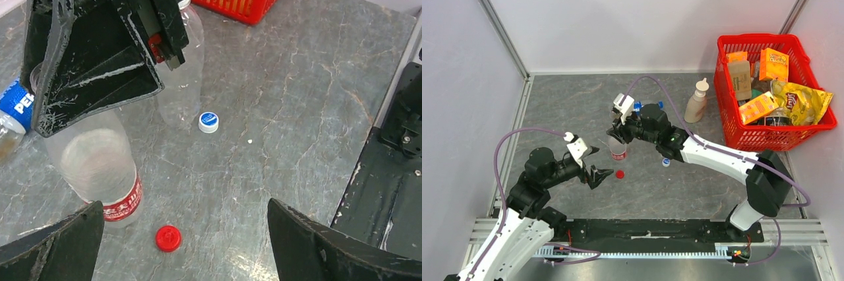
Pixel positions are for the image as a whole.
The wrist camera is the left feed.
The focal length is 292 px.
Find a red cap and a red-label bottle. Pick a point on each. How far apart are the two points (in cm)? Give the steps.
Red cap: pixel (167, 238), depth ~ 35.7 cm
Red-label bottle: pixel (99, 165), depth ~ 23.2 cm
Difference across the image ~ 10.0 cm
Depth difference = 35.7 - 23.2 = 12.5 cm
Straight-line distance = sqrt(difference across the image**2 + depth difference**2) = sqrt(10.0**2 + 12.5**2) = 16.0 cm
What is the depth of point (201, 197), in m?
0.40
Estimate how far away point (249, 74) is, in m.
0.51
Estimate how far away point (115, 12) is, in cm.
13.4
